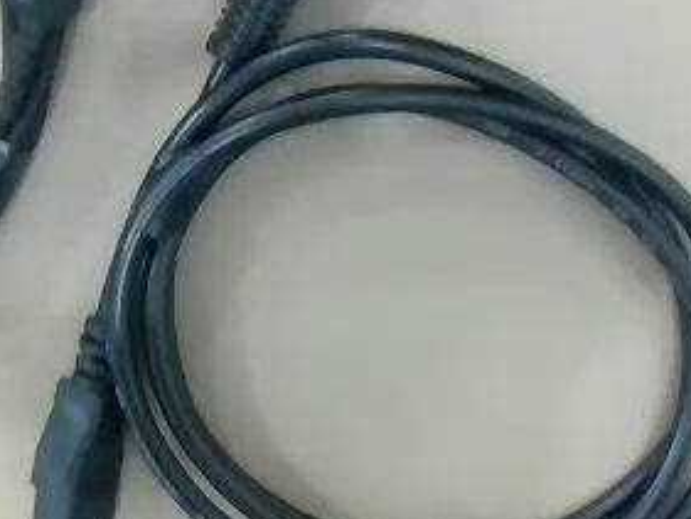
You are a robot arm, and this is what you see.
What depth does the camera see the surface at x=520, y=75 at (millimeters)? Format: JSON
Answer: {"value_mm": 217}
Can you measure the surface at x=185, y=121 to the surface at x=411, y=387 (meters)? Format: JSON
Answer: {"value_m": 0.087}
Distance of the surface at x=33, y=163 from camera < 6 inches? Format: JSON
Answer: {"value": false}
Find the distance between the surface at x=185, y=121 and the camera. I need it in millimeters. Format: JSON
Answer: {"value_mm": 203}
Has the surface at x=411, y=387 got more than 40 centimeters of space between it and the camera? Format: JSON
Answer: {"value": false}
